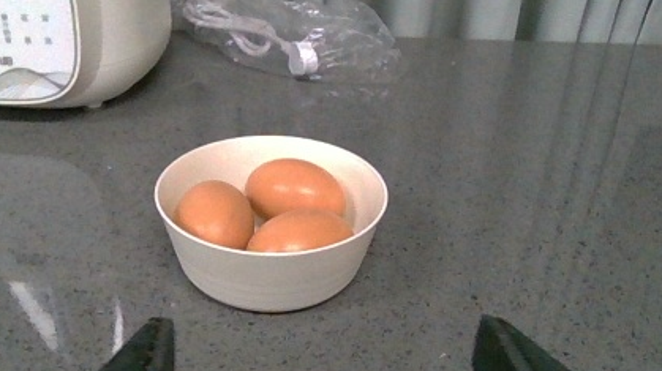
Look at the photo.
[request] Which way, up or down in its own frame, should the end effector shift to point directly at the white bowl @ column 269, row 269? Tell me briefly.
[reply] Move the gripper down.
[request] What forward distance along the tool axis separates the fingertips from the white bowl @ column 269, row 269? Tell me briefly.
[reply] 15.3 cm from the fingertips.
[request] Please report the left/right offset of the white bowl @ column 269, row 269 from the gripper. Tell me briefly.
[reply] 0.5 cm left, roughly.
